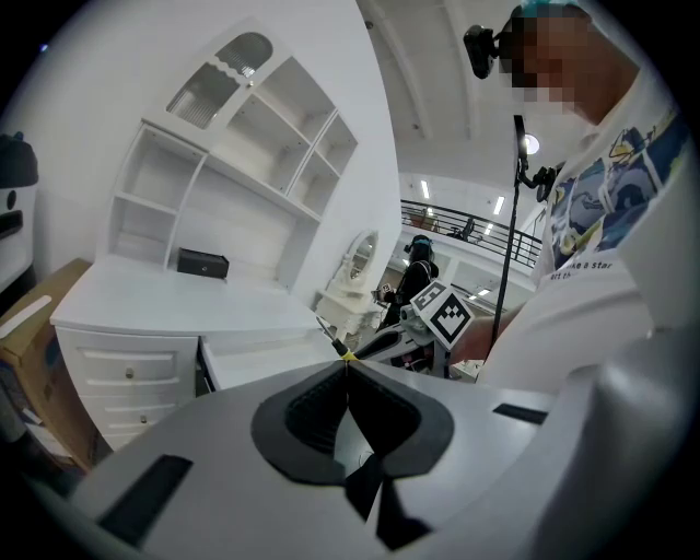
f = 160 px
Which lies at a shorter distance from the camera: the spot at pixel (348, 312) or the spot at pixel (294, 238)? spot at pixel (294, 238)
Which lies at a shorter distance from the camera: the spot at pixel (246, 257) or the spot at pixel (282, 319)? spot at pixel (282, 319)
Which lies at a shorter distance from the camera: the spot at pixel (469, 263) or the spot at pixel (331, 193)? spot at pixel (331, 193)
